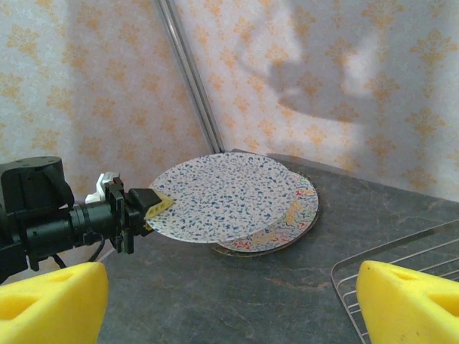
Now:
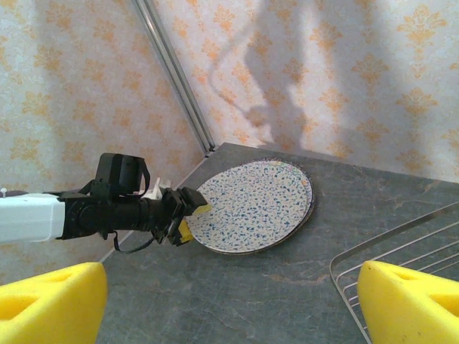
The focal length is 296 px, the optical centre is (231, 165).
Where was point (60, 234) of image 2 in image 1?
moved
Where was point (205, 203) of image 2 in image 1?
moved
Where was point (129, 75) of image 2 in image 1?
[148, 77]
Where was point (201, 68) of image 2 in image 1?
[217, 75]
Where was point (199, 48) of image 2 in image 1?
[218, 56]
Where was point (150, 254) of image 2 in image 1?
[156, 251]
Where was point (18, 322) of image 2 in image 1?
on the gripper
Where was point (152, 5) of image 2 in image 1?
[175, 12]
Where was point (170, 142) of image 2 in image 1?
[182, 145]
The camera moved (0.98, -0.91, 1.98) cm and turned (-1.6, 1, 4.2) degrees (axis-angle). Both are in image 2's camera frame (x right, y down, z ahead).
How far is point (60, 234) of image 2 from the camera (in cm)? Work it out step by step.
In image 1: it moved, so can't triangulate
Depth ≈ 38.0 cm
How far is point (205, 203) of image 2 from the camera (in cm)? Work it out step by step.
In image 1: it moved, so can't triangulate
Depth ≈ 56.2 cm
